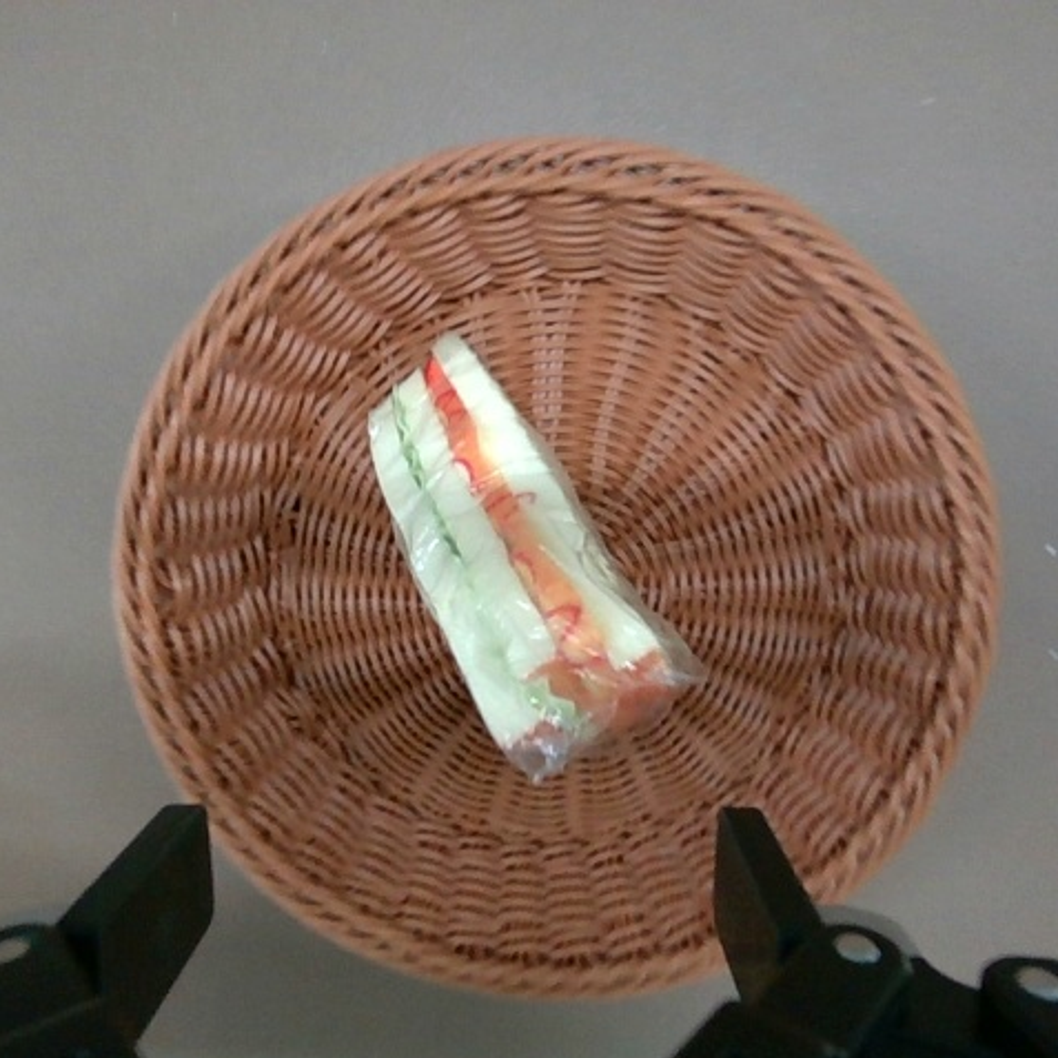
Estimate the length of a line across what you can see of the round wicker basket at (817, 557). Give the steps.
Actual size: about 28.9 cm
Edge pixels: (176, 776), (936, 354)
Size in the image = sqrt((936 - 176)^2 + (776 - 354)^2) = 869 px
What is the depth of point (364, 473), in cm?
32.0
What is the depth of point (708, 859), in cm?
32.5
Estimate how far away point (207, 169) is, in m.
0.314
